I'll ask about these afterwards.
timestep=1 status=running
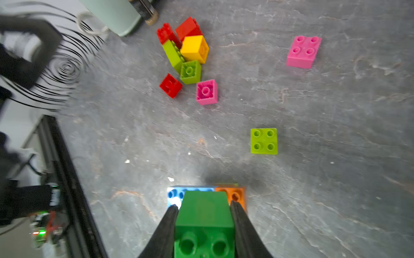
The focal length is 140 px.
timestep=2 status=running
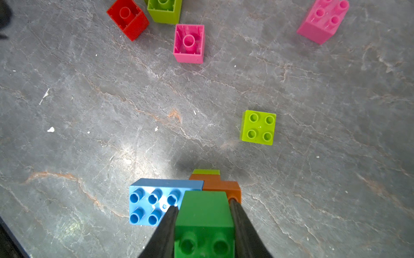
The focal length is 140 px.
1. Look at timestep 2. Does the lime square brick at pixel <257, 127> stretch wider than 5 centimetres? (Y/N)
N
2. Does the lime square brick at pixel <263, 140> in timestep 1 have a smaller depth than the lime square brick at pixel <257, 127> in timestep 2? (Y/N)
N
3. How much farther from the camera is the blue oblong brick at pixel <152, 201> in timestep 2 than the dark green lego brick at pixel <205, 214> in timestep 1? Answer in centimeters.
3.7
